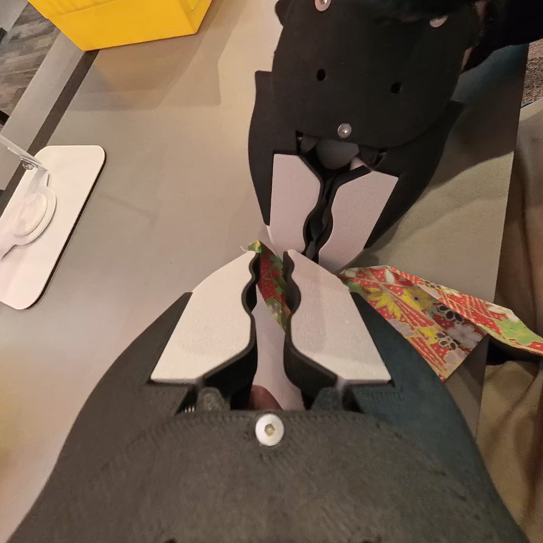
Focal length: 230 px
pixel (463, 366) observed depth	5.1 in.
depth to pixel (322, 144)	4.7 in.
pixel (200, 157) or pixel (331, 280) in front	Pixel (331, 280).
